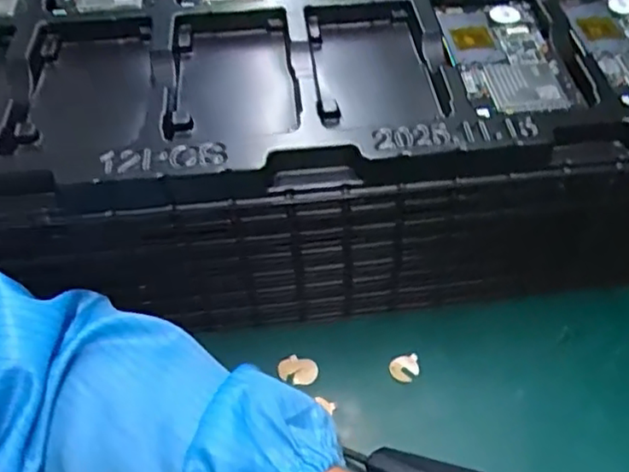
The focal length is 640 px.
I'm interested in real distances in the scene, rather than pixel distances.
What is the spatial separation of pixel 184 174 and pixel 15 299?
0.099 meters

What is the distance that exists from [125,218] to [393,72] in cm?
20.1

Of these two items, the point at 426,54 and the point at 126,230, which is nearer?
the point at 126,230

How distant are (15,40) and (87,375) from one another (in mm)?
230

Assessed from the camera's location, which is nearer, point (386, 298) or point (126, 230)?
point (126, 230)

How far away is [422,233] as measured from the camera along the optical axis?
37.7cm

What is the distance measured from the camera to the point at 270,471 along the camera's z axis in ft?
0.886

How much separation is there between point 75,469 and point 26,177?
0.144m

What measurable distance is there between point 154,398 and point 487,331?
0.214 meters

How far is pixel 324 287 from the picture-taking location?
40.3cm

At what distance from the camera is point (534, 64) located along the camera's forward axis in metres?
0.392

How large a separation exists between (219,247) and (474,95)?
171 mm

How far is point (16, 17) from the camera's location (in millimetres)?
432

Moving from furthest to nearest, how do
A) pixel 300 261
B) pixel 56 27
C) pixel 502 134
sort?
pixel 56 27 → pixel 300 261 → pixel 502 134

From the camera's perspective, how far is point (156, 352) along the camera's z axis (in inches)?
12.89

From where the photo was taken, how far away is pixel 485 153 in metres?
0.338

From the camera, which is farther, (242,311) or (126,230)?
(242,311)

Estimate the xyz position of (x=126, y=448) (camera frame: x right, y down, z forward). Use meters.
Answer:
(-0.084, 0.095, 0.292)

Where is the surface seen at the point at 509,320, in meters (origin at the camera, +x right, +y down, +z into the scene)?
(0.127, 0.055, 0.410)

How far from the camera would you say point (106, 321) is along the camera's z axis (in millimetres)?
326

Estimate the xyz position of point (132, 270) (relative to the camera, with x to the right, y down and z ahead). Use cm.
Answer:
(-10.3, 2.0, 37.6)

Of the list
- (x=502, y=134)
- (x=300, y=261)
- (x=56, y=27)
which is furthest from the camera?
(x=56, y=27)

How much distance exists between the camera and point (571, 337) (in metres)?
0.400
